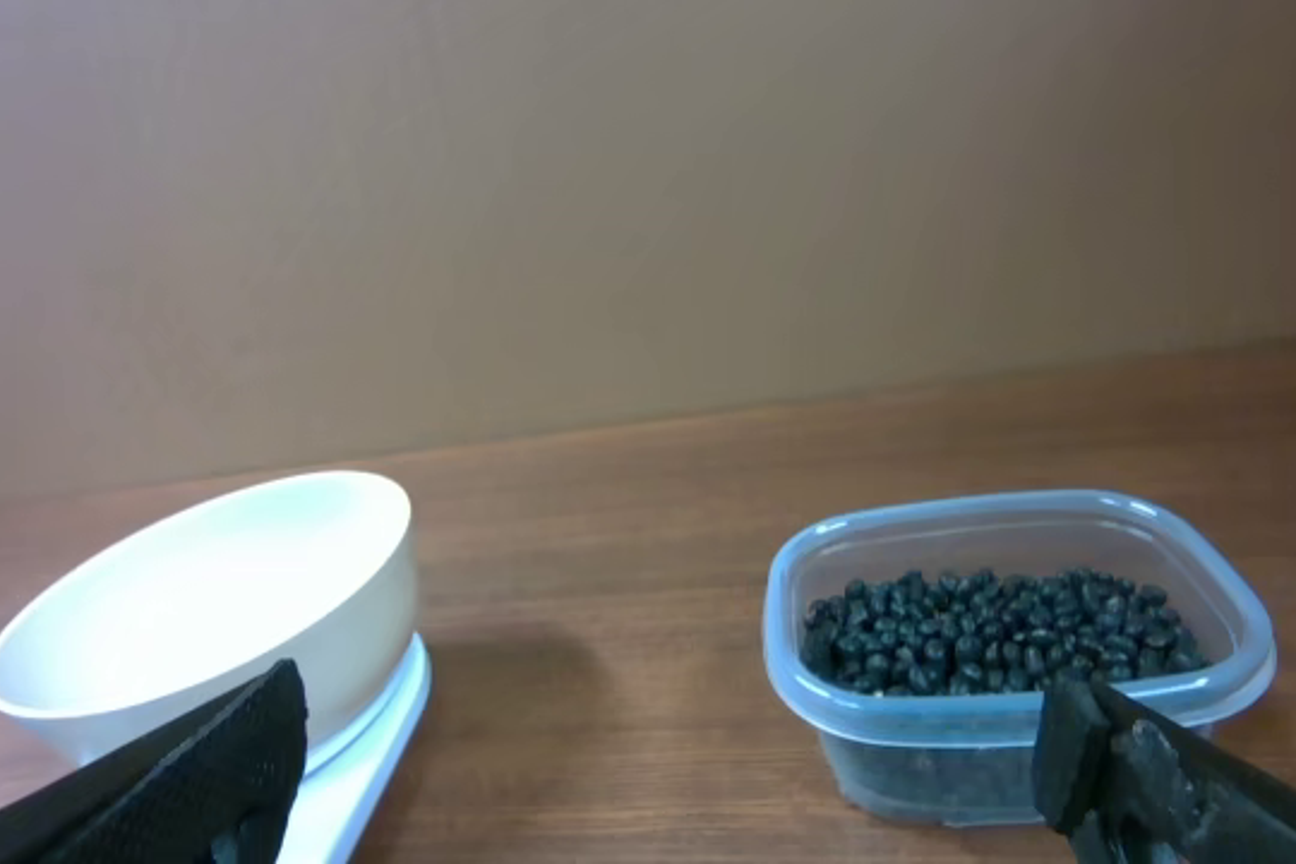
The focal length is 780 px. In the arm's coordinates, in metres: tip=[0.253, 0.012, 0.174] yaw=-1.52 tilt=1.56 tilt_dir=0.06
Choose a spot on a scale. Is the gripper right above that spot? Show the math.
Scale: at (346, 776)
Spot straight below the gripper: below the picture
Error right in the picture ≈ -0.172 m
Error up in the picture ≈ 0.156 m
Picture right, in the arm's axes = (cos(yaw), sin(yaw)) = (cos(-1.52), sin(-1.52)) = (0.051, -0.999)
Picture up, in the arm's axes = (-sin(yaw), cos(yaw)) = (0.999, 0.051)
Move = error right × picture right + error up × picture up = -0.172 × (0.051, -0.999) + 0.156 × (0.999, 0.051) = (0.147, 0.180) m
Goal = tip + move = (0.253, 0.012) + (0.147, 0.180) = (0.400, 0.192) m
Length of the move = √(0.147² + 0.180²) = 0.232 m
Lined up (within 0.02 m)? 0.232 ≥ 0.02, so no
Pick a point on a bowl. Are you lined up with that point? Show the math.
Bowl: at (267, 577)
Spot straight below the gripper: below the picture
Error right in the picture ≈ -0.248 m
Error up in the picture ≈ 0.262 m
Picture right, in the arm's axes = (cos(yaw), sin(yaw)) = (cos(-1.52), sin(-1.52)) = (0.051, -0.999)
Picture up, in the arm's axes = (-sin(yaw), cos(yaw)) = (0.999, 0.051)
Move = error right × picture right + error up × picture up = -0.248 × (0.051, -0.999) + 0.262 × (0.999, 0.051) = (0.249, 0.261) m
Goal = tip + move = (0.253, 0.012) + (0.249, 0.261) = (0.502, 0.273) m
Length of the move = √(0.249² + 0.261²) = 0.361 m
Lined up (within 0.02 m)? 0.361 ≥ 0.02, so no
